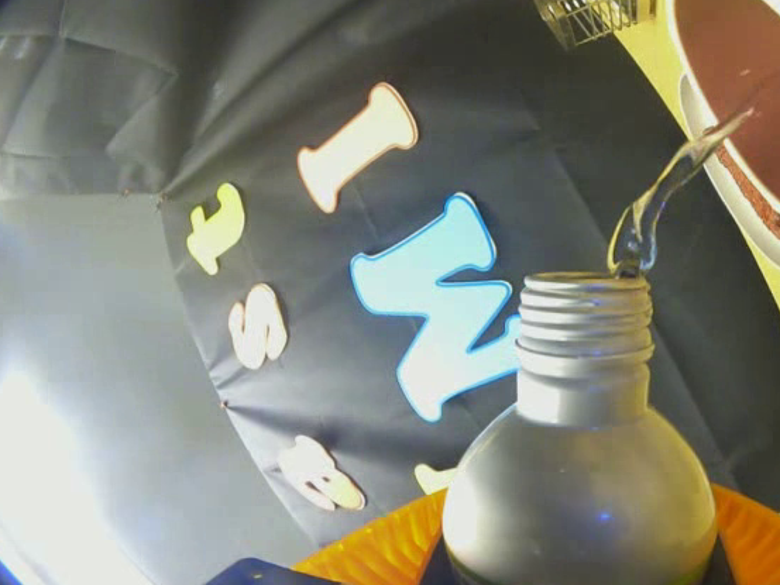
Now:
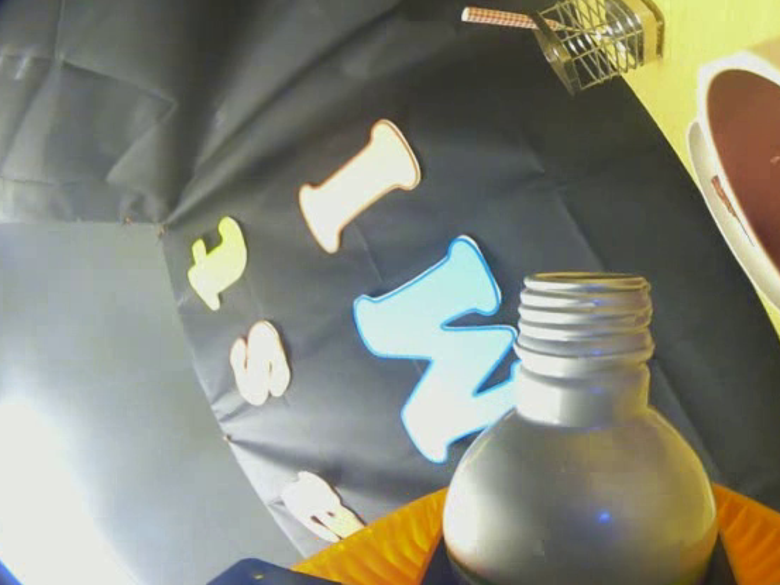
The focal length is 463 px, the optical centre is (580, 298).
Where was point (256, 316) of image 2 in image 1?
[253, 279]
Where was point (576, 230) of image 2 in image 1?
[571, 187]
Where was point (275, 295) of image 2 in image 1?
[273, 257]
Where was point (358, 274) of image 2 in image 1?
[356, 233]
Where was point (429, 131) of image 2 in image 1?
[427, 93]
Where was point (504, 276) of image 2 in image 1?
[499, 232]
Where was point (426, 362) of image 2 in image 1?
[422, 319]
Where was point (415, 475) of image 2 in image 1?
[410, 436]
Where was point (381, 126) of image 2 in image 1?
[380, 88]
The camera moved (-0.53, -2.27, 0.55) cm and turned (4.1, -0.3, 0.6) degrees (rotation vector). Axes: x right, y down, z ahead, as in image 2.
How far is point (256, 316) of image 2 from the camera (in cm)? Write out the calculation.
Match in image 1: (253, 279)
Lens distortion: too large to triangulate
Estimated depth ≈ 80.7 cm
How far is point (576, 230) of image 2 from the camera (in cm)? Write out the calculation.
Match in image 1: (571, 187)
Lens distortion: too large to triangulate
Estimated depth ≈ 65.3 cm
